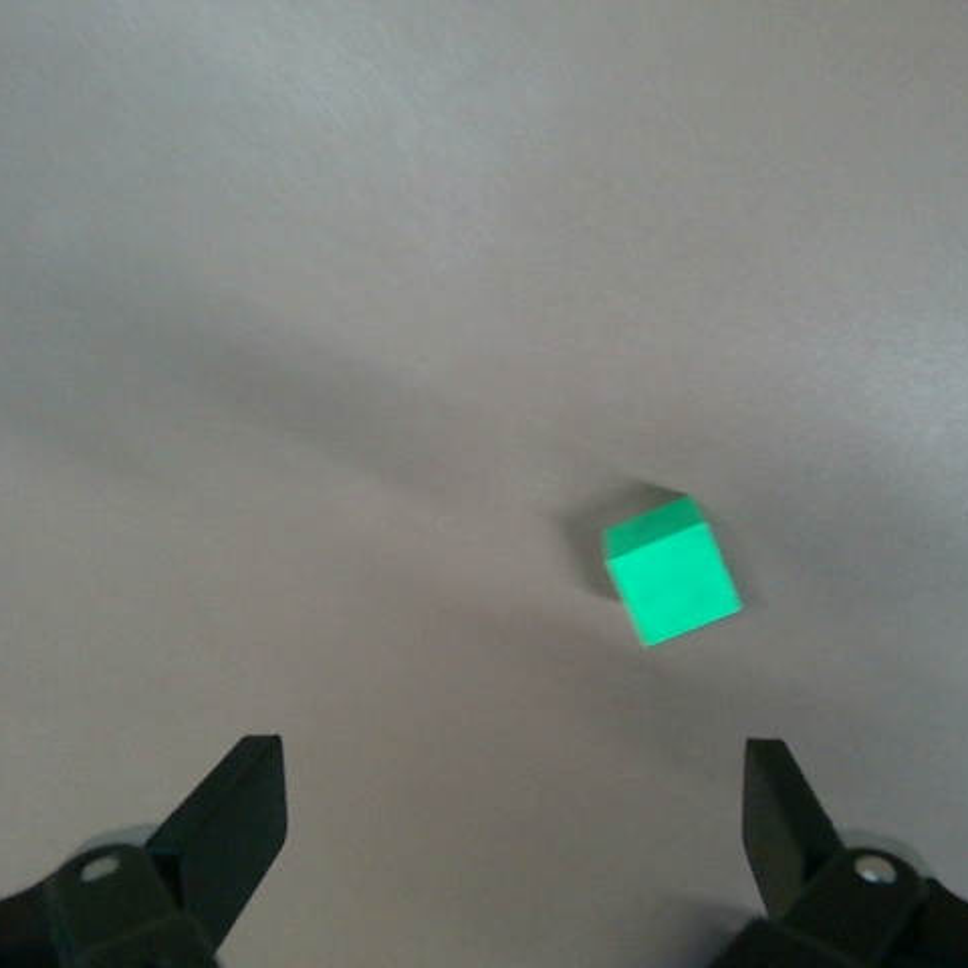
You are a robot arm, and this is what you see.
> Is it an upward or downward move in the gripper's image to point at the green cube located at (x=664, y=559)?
The answer is up.
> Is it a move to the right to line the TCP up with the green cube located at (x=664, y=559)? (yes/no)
yes
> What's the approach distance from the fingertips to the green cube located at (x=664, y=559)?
8.7 centimeters forward.
